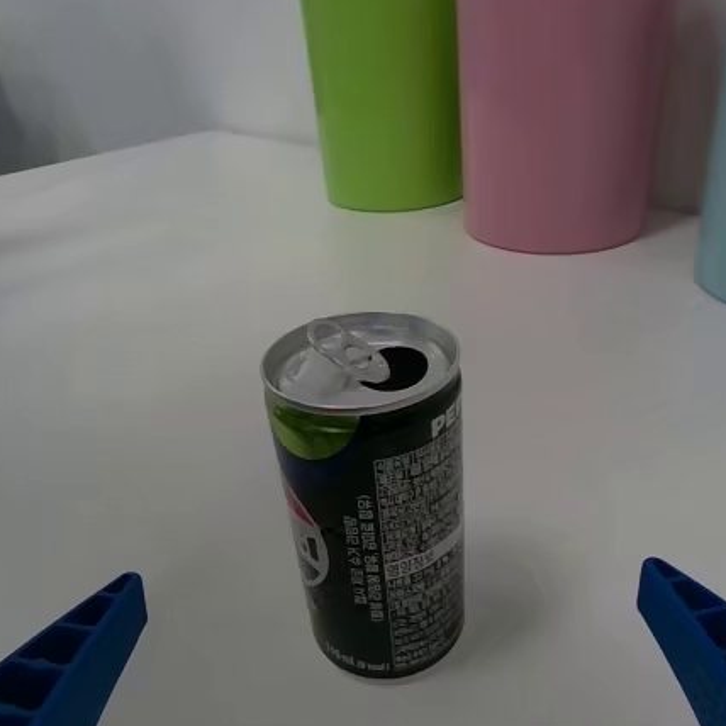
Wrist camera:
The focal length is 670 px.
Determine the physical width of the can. 49 mm
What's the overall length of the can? 112 mm
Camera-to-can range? 168 mm
